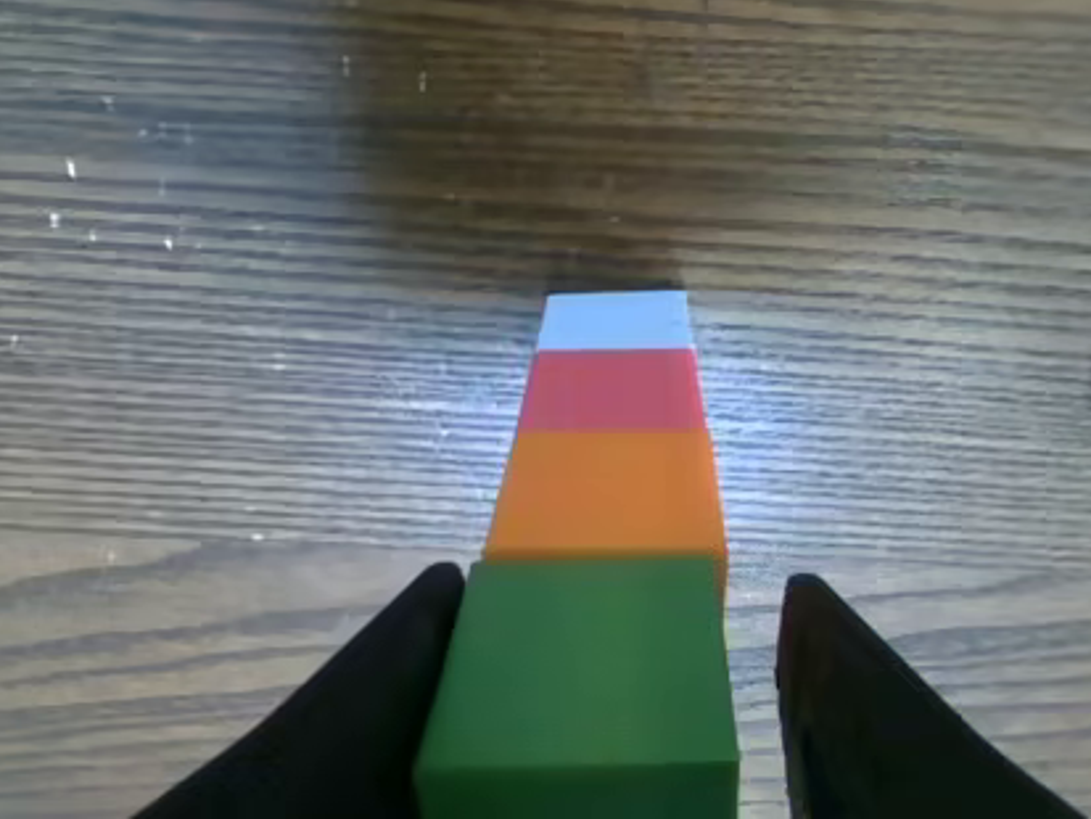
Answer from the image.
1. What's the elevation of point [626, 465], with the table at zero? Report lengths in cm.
6.2
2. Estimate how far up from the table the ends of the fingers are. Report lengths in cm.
7.3
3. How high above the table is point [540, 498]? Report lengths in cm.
6.9
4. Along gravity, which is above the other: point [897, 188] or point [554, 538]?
point [554, 538]
